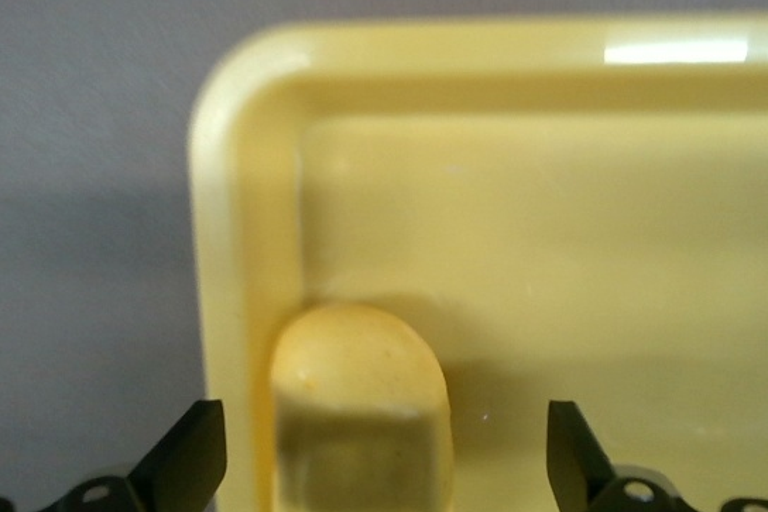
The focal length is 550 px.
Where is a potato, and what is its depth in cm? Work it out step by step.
Pixel: (362, 408)
Endpoints: (273, 433), (451, 433)
Size in the image = 451 − 273 = 178 px
Actual size ≈ 5.7 cm
Depth = focal length × actual size / size in the image = 550 × 5.7 / 178 = 17.6 cm
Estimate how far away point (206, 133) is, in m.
0.173
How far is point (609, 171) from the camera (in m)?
0.187
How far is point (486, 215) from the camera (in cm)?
19.3
